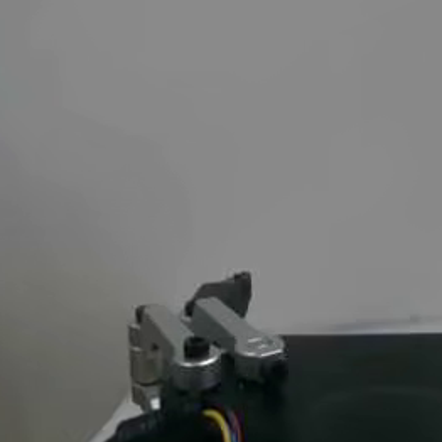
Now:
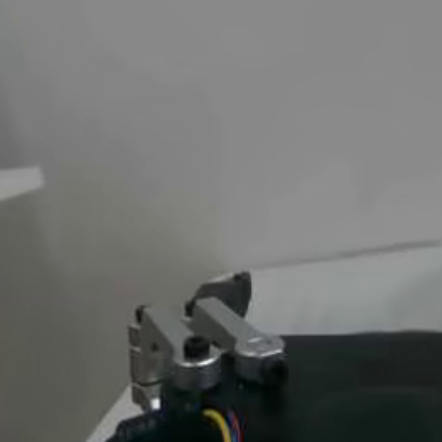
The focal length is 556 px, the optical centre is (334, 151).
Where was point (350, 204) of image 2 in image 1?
[308, 282]
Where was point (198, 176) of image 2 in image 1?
[154, 248]
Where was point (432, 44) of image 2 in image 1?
[393, 127]
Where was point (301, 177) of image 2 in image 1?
[259, 253]
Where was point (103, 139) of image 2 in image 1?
[59, 207]
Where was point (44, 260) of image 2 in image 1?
out of view
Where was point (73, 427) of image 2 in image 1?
out of view
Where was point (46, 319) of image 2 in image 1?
out of view
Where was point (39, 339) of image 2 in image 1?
out of view
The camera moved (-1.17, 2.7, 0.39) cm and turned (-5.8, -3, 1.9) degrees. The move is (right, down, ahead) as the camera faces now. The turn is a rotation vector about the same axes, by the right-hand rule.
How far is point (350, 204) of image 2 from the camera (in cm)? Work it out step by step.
Same point in image 1: (308, 282)
Lens distortion: small
With the camera's turn undone = (308, 282) rotated by (5.8, 3, -1.9) degrees = (341, 224)
Parallax in y = 224 - 204 = 20 px
Pixels from centre = 224 - 151 = 73 px
Depth = (focal length * move down - pixels from centre * move ahead) / parallax = (556 * 2.7 - 73 * 0.39) / 20 = (1501.2 - 28.47) / 20 = 1472.73 / 20 = 73.6 cm
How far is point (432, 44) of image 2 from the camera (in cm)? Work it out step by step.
Same point in image 1: (393, 127)
Lens distortion: small
With the camera's turn undone = (393, 127) rotated by (5.8, 3, -1.9) degrees = (422, 67)
Parallax in y = 67 - 44 = 23 px
Pixels from centre = 67 - 151 = -84 px
Depth = (focal length * move down - pixels from centre * move ahead) / parallax = (556 * 2.7 - (-84) * 0.39) / 23 = (1501.2 - (-32.76)) / 23 = 1533.96 / 23 = 66.7 cm
